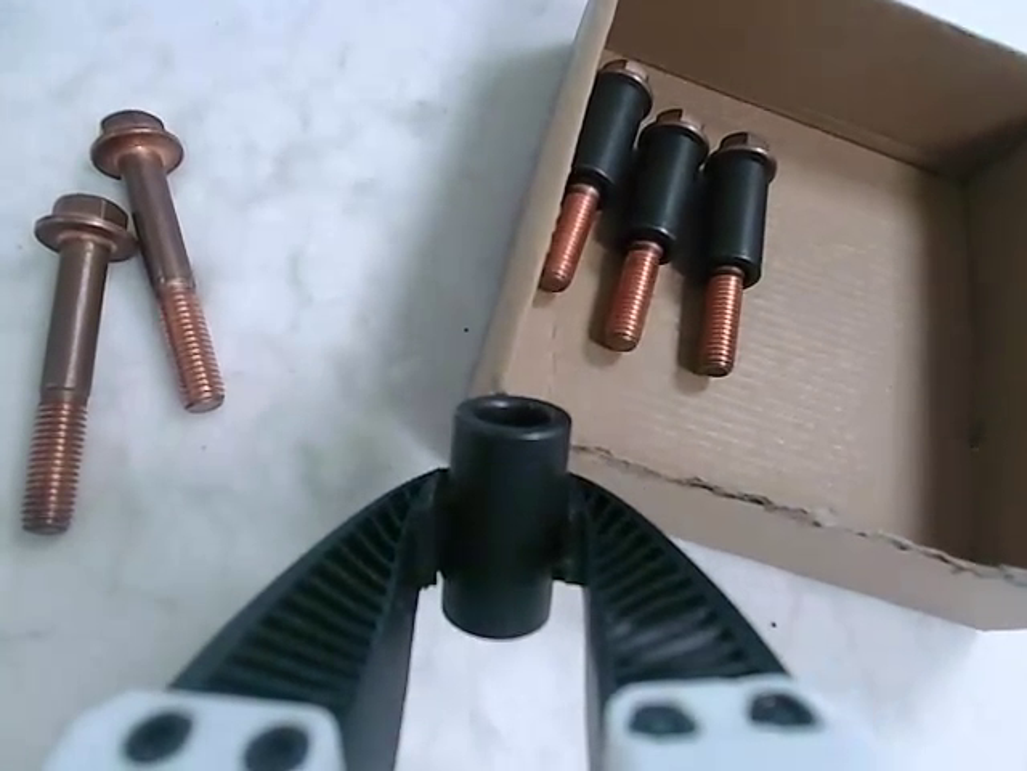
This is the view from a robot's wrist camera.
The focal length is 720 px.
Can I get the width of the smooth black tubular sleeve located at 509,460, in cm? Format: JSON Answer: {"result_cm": 2.0}
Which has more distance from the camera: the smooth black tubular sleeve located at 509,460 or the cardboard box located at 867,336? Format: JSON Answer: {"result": "cardboard box"}
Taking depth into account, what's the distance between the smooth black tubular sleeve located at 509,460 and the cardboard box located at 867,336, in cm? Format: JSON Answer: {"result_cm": 14.7}
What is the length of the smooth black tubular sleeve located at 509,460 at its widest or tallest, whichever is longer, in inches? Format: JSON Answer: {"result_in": 1.6}
